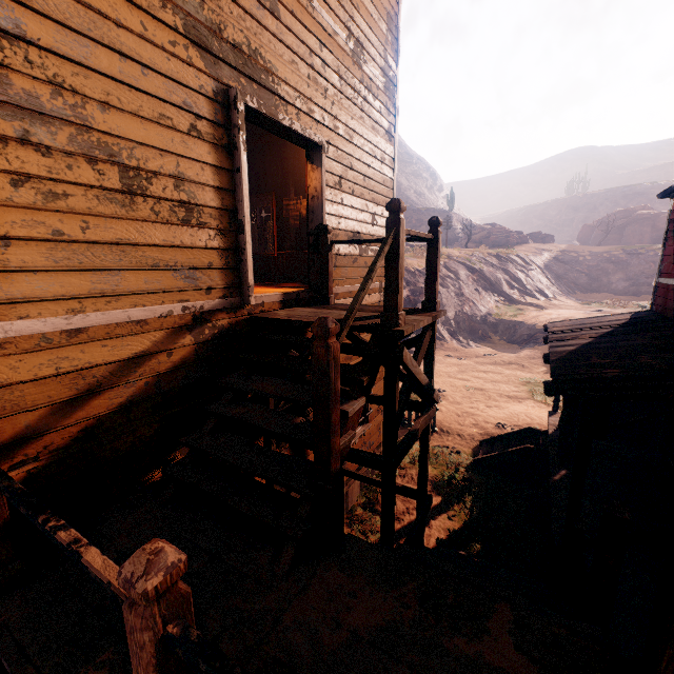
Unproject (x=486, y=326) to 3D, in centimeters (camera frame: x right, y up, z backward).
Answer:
(1103, 74, -2495)

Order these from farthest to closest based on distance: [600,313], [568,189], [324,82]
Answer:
[568,189], [600,313], [324,82]

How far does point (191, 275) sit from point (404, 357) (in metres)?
2.33

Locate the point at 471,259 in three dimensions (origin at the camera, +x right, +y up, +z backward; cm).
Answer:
(1230, 709, -3086)

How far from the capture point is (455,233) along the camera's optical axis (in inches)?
2172

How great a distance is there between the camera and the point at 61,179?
8.13 ft

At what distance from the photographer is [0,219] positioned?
223cm

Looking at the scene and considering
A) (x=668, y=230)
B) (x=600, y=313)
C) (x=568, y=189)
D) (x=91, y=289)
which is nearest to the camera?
(x=91, y=289)

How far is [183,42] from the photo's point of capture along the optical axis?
10.4 feet

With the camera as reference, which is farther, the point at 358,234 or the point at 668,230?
the point at 668,230

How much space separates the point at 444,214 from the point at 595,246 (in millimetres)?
22325

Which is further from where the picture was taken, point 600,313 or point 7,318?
point 600,313

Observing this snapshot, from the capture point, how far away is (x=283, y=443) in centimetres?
512

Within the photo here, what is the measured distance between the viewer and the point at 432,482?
339 inches

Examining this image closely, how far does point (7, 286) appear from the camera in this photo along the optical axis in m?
2.29

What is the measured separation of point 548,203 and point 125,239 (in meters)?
91.8

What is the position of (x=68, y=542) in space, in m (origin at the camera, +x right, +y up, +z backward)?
(-1.09, -0.84, -1.37)

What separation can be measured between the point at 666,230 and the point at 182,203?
36.1 ft

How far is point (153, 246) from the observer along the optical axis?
3.13m

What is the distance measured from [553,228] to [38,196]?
84566 millimetres

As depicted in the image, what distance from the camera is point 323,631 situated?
1929 mm

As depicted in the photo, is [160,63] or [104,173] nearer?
[104,173]

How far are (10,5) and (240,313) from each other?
283cm
